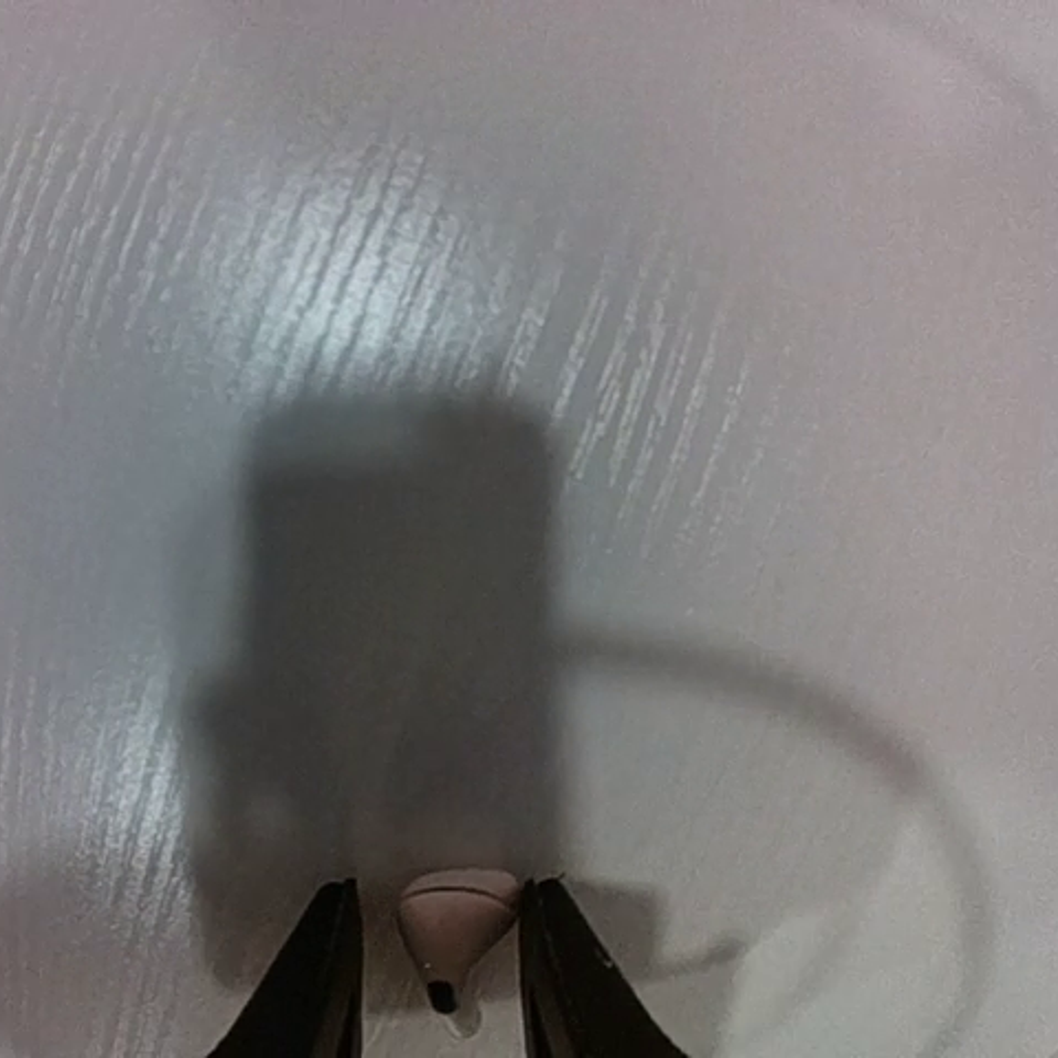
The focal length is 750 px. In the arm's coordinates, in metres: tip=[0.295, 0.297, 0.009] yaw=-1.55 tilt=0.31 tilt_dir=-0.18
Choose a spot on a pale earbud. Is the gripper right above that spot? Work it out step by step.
Pale earbud: pixel (461, 926)
Where the gripper would land: (439, 914)
Error right in the image ≈ 0.002 m
Error up in the image ≈ 0.003 m
Image right, in the arm's axes = (cos(yaw), sin(yaw)) = (cos(-1.55), sin(-1.55)) = (0.021, -1.000)
Image up, in the arm's axes = (-sin(yaw), cos(yaw)) = (1.000, 0.021)
Move = error right · image right + error up · image up = 0.002 · (0.021, -1.000) + 0.003 · (1.000, 0.021) = (0.003, -0.002) m
Target = tip + move = (0.295, 0.297) + (0.003, -0.002) = (0.298, 0.295) m
Distance to move = √(0.003² + (-0.002)²) = 0.004 m
Lined up (within 0.02 m)? 0.004 < 0.02, so yes
